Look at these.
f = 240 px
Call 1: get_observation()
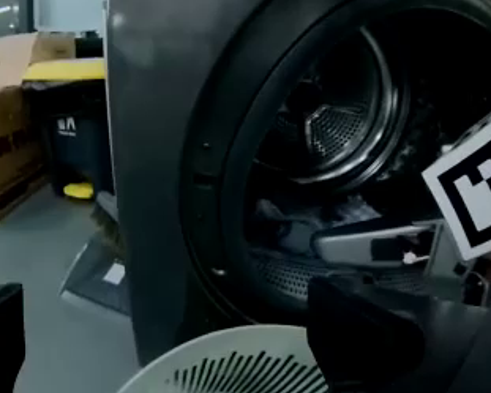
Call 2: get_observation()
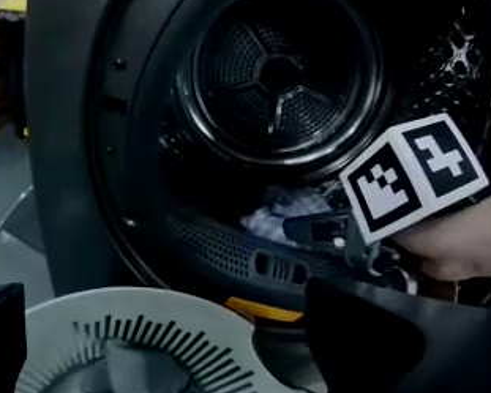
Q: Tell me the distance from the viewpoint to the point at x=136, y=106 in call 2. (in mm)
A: 147 mm
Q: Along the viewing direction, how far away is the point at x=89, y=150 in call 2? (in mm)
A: 156 mm
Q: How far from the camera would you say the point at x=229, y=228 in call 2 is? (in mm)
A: 296 mm
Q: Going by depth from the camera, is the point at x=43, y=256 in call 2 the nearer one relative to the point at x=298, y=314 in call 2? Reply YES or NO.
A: NO
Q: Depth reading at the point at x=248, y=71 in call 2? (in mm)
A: 557 mm
